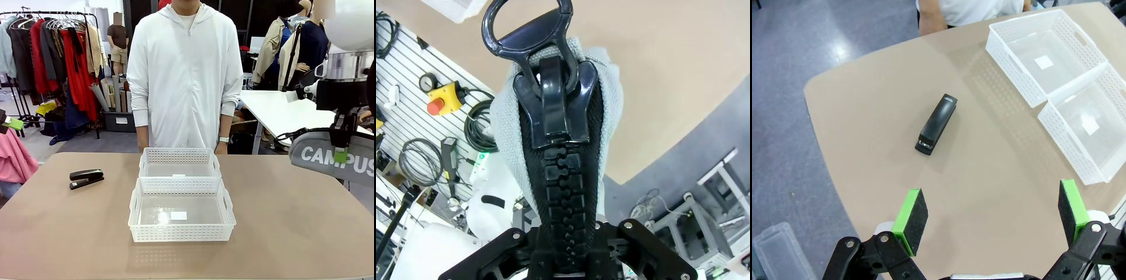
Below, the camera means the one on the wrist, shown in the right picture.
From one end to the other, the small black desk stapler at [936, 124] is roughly 4.7 inches.
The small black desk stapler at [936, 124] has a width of 1.2 inches.
